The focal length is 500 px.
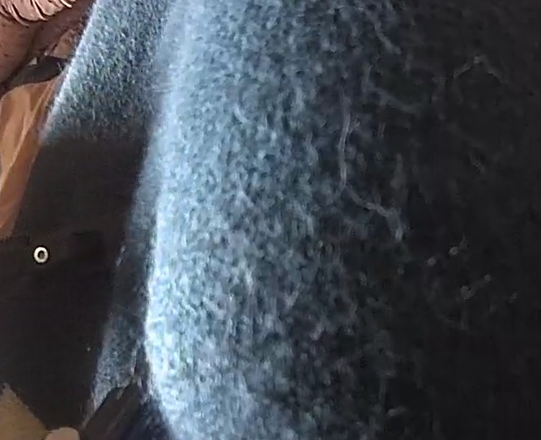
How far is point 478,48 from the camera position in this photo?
0.078 metres

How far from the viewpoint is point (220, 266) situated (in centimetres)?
8.8

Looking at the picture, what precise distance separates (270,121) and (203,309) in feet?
0.117

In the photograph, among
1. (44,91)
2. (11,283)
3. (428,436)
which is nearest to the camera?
(428,436)

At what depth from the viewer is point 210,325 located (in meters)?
0.087

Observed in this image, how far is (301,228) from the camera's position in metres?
0.079

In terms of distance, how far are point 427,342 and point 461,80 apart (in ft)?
0.141

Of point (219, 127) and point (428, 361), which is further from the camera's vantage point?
point (219, 127)

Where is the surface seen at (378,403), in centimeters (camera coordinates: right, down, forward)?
(1.5, 2.7, 6.9)

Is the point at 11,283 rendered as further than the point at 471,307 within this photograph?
Yes

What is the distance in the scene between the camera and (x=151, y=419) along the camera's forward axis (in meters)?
0.098

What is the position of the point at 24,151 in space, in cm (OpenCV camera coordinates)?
(-39.2, -10.2, 71.6)

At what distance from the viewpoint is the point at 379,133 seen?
76 mm

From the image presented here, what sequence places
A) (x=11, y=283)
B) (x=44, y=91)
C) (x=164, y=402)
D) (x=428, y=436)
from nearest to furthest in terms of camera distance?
(x=428, y=436), (x=164, y=402), (x=11, y=283), (x=44, y=91)

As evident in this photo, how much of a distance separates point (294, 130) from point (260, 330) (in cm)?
3.4

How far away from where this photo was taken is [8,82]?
0.934 m

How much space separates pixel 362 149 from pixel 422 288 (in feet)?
0.076

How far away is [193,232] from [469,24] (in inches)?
2.50

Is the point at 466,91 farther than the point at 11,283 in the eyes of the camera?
No

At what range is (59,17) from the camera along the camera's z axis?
0.770 metres

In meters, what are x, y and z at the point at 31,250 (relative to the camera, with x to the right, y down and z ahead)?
(-0.082, 0.011, 0.156)

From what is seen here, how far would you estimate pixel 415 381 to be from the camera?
0.069 meters
